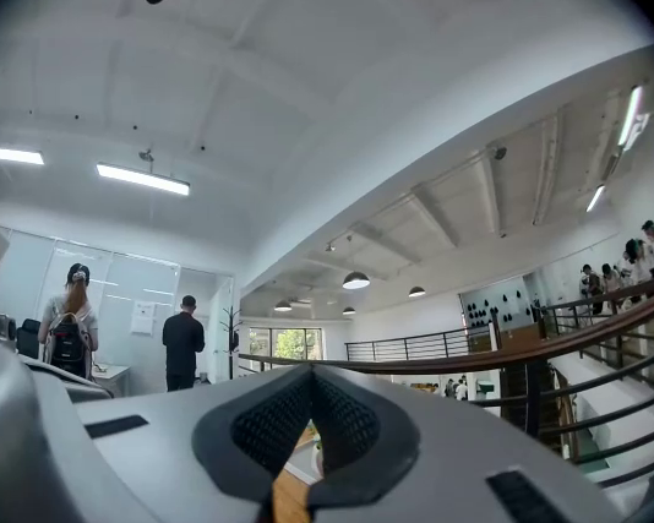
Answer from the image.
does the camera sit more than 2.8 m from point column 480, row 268 Yes.
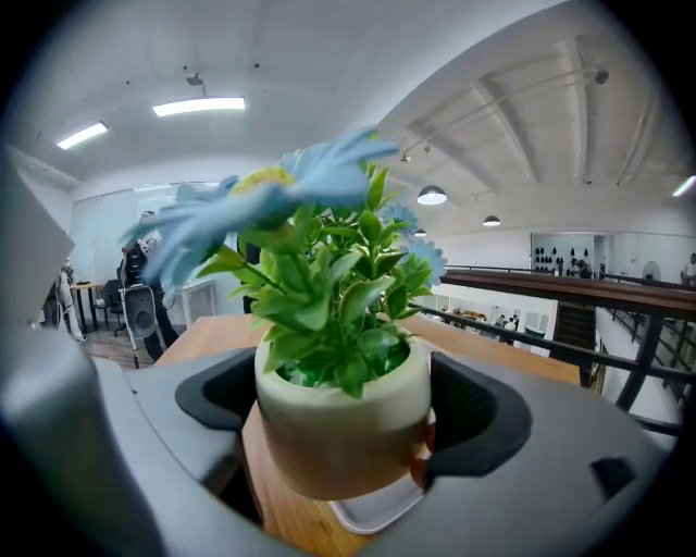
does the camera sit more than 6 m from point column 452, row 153 No.
